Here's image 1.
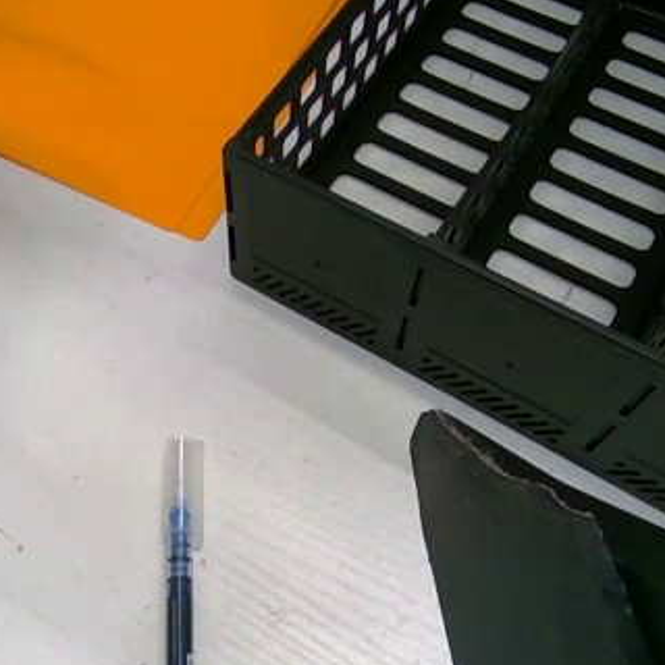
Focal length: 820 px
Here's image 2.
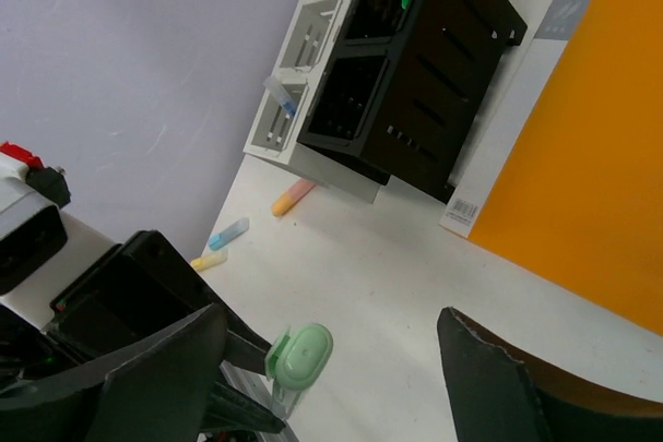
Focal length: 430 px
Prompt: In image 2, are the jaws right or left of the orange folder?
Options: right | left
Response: left

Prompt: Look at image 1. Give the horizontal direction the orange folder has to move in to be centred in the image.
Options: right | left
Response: right

